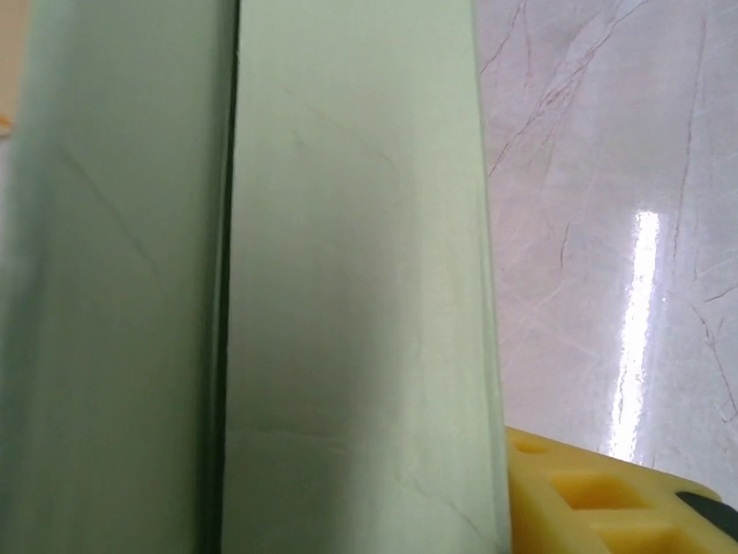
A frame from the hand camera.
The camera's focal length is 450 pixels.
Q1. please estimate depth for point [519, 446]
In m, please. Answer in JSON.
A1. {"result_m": 0.080}

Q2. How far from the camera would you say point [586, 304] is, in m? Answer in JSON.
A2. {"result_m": 0.160}

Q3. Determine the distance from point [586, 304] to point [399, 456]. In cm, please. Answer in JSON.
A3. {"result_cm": 12.7}

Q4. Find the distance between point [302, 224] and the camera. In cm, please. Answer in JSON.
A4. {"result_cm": 6.2}

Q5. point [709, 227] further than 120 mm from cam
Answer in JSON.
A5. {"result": true}

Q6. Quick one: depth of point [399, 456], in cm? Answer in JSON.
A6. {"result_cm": 5.8}

